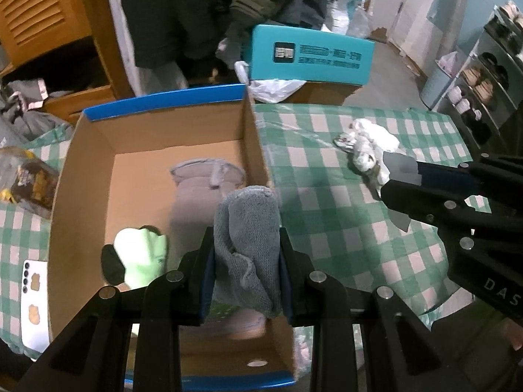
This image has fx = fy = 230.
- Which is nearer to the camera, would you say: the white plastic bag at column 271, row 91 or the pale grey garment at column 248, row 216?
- The pale grey garment.
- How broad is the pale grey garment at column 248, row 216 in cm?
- 3 centimeters.
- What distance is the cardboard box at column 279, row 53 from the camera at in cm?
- 46 centimeters.
